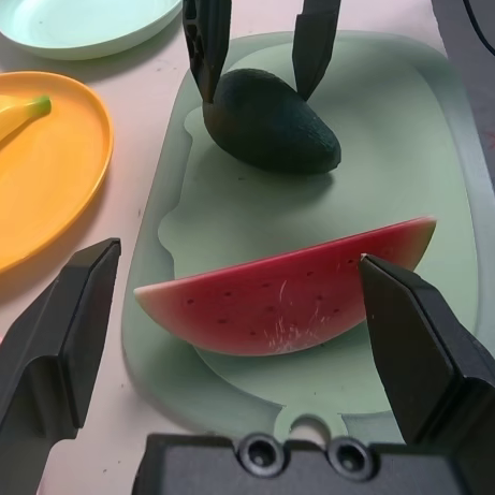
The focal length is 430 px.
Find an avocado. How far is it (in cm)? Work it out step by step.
Pixel: (258, 118)
Edges: (250, 165), (298, 93)
Size in the image = √((298 − 250)² + (165 − 93)²) = 87 px
Physical size ≈ 4.7 cm
Depth = focal length × physical size / size in the image = 430 × 4.7 / 87 = 23.2 cm
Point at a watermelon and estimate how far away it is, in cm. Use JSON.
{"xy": [286, 302], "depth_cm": 16.6}
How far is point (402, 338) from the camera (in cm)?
9.8
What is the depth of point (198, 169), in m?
0.266
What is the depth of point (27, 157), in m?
0.288
